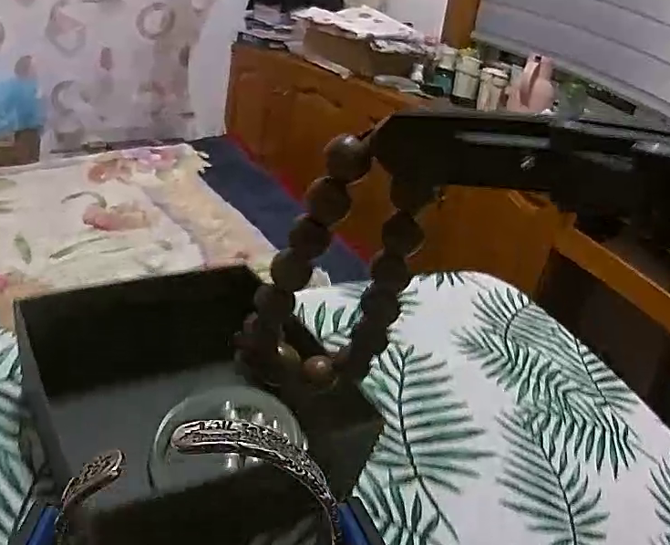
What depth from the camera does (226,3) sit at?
2.09m

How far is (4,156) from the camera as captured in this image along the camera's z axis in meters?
1.54

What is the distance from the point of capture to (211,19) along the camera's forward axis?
6.836ft

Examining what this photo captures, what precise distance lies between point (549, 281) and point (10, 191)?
1.32m

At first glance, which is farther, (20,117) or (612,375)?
(20,117)

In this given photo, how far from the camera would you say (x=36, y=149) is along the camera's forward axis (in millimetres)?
1646

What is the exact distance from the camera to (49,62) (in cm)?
174.2

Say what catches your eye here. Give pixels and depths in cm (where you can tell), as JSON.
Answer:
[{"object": "black box", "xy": [100, 351], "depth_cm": 26.3}, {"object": "wooden cabinet", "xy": [346, 113], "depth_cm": 179.2}, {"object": "beads", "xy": [324, 287]}]

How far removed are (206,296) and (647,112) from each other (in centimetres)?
171.2

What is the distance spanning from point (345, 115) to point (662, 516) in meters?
1.65

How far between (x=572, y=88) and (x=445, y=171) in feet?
5.40

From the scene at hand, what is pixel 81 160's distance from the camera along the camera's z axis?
125.9 cm

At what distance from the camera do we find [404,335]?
1.276 feet

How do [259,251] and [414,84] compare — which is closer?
[259,251]

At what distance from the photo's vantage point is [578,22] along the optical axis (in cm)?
160.2

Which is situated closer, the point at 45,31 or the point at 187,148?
the point at 187,148

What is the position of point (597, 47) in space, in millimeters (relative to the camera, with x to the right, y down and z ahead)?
(879, -742, 1575)

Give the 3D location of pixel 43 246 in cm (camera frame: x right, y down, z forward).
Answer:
(-52.4, -6.0, 92.3)
